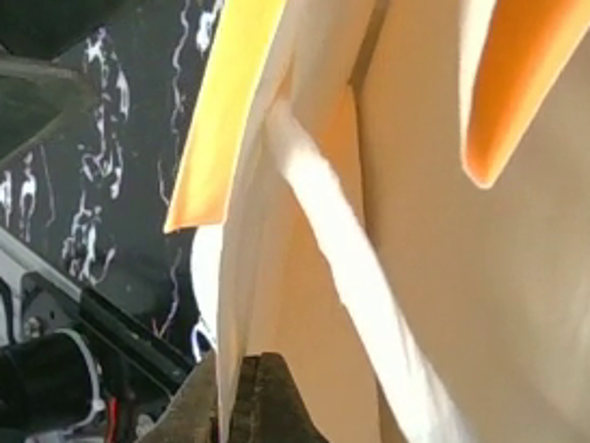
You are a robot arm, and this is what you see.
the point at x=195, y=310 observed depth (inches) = 20.6
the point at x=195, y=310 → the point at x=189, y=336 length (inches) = 0.8
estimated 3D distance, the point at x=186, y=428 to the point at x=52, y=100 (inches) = 7.0
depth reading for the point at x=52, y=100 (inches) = 10.4
